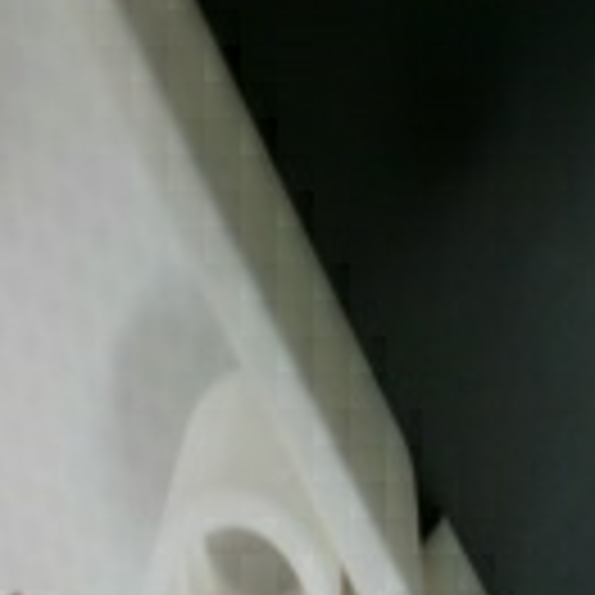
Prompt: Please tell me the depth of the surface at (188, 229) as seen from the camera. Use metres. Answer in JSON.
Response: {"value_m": 0.104}

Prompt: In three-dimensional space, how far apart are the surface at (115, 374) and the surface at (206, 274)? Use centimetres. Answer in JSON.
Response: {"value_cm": 4.3}

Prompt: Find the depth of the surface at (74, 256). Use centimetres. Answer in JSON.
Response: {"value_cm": 13.6}

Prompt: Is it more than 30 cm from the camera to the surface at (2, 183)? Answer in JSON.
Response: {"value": false}

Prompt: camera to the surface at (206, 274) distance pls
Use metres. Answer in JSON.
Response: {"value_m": 0.105}

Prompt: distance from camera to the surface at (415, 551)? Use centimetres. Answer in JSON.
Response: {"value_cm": 12.4}

